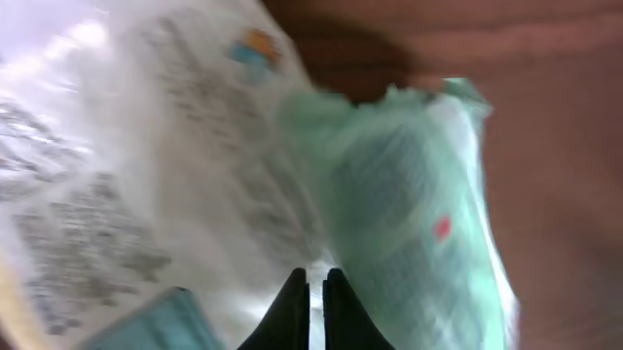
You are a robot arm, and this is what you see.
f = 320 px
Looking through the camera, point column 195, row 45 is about 4.9 inches away.
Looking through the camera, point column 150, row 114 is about 4.8 inches away.
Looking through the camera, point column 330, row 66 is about 5.6 inches away.
